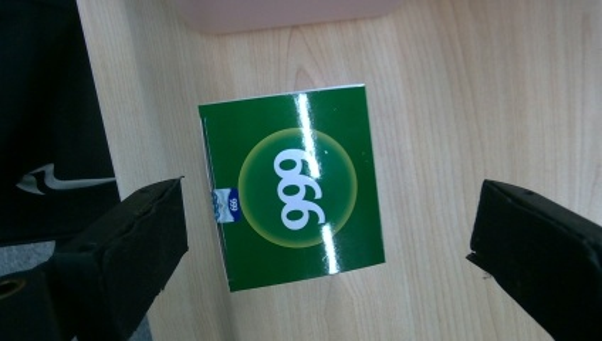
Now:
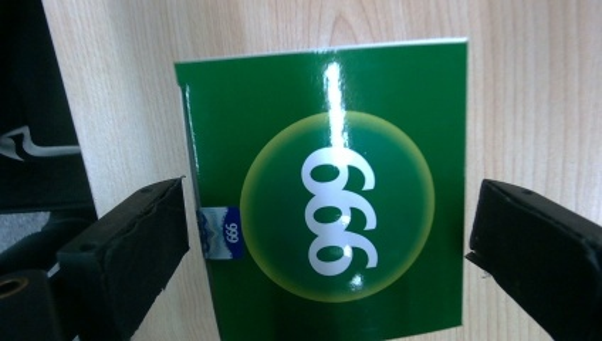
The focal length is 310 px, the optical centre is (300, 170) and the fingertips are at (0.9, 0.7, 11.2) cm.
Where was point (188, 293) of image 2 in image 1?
[196, 282]
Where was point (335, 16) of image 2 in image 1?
[297, 69]
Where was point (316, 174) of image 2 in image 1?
[282, 165]
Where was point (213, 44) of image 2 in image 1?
[212, 91]
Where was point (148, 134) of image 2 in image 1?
[164, 157]
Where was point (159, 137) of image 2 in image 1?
[173, 158]
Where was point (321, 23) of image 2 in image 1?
[287, 73]
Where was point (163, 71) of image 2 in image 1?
[176, 112]
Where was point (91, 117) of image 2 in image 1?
[123, 147]
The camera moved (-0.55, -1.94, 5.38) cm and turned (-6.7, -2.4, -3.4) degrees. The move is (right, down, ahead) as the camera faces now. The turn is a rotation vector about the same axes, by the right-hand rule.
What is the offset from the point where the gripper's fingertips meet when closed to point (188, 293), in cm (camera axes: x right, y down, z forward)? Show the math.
In image 1: (196, 282)
Lens distortion: small
Corrected for the turn = (196, 282) rotated by (6.7, 2.4, 3.4) degrees = (208, 236)
Disparity in y = 236 - 293 = -57 px
Pixels from centre = 236 - 170 = 66 px
Depth = (focal length · move down - pixels from centre · move ahead) / disparity = (310 · (-1.94) - 66 · 5.38) / (-57) = (-601.4 - 355.08) / (-57) = -956.48 / (-57) = 16.8 cm
Right of the camera = (x - centre x) · depth / focal length = (188 - 300) · 16.8 / 310 = -6.1 cm
Down from the camera = (y - centre y) · depth / focal length = (293 - 170) · 16.8 / 310 = 6.7 cm
Offset = (right, down, depth) - fingertips = (-6.1, 6.7, 16.8) - (0.9, 0.7, 11.2) = (-7.0, 6.0, 5.6) cm
Between the fingers? no
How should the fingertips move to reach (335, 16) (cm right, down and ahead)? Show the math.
In image 1: (297, 69)
Lens distortion: small, but there's too little parallax to triangulate reliably
Depth ≈ 14.5 cm
Right of the camera = (x - centre x) · depth / focal length = (335 - 300) · 14.5 / 310 = 1.6 cm
Down from the camera = (y - centre y) · depth / focal length = (16 - 170) · 14.5 / 310 = -7.2 cm
Offset = (right, down, depth) - fingertips = (1.6, -7.2, 14.5) - (0.9, 0.7, 11.2) = (0.7, -7.9, 3.3) cm
Between the fingers? no
